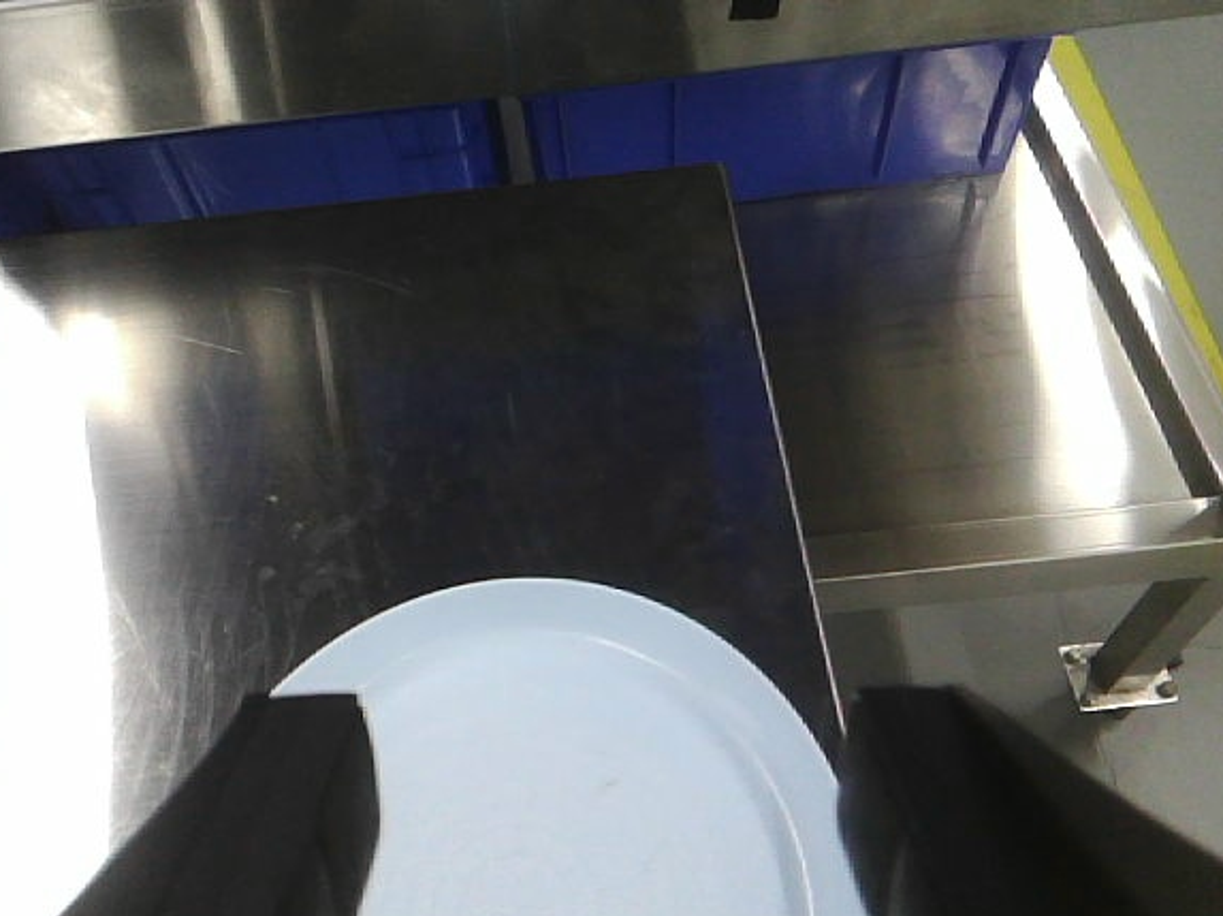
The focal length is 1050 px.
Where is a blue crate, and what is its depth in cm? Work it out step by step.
Pixel: (880, 118)
Edge pixels: (534, 159), (1026, 102)
Size in the image = sqrt((1026 - 534)^2 + (159 - 102)^2) = 495 px
True size: about 43.5 cm
Distance = focal length * true size / size in the image = 1050 * 43.5 / 495 = 92.3 cm
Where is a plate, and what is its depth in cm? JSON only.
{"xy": [611, 844], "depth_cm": 29.7}
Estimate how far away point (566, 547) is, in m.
0.36
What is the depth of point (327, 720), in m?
0.10
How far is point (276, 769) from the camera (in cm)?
9.5
